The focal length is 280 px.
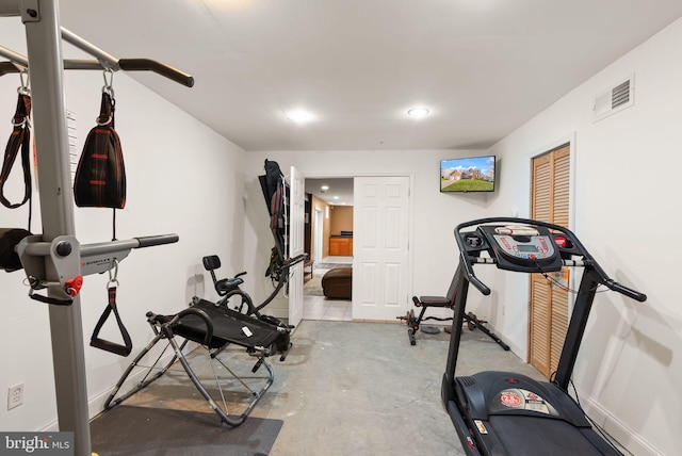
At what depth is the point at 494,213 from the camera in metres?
3.66

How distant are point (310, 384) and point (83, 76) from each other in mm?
2777

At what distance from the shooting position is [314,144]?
385cm

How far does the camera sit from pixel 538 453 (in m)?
1.36

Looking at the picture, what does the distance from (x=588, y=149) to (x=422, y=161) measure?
206 centimetres

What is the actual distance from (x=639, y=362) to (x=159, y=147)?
3720 millimetres

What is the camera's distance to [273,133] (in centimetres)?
341

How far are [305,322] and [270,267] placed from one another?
0.95 m

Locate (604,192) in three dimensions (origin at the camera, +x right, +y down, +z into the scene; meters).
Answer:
(1.79, -0.24, 1.94)

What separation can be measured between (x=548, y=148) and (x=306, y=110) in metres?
2.24

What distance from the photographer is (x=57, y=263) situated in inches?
25.4

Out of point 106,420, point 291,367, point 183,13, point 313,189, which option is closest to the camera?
point 183,13

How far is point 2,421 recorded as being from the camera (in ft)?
4.86

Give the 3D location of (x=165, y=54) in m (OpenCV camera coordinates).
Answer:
(-1.15, -1.13, 1.86)

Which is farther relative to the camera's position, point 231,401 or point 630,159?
point 231,401

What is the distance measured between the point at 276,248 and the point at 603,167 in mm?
3277

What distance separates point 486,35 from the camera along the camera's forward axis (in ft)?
5.37

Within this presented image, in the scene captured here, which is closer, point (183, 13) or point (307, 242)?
point (183, 13)

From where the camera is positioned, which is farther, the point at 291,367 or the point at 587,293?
the point at 291,367

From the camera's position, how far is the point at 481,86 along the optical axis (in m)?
2.23

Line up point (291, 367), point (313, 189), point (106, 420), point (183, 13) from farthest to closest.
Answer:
point (313, 189)
point (291, 367)
point (106, 420)
point (183, 13)

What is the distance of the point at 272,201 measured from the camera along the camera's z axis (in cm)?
353

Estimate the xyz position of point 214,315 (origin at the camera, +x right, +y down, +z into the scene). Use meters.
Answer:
(-1.08, 0.75, 2.44)
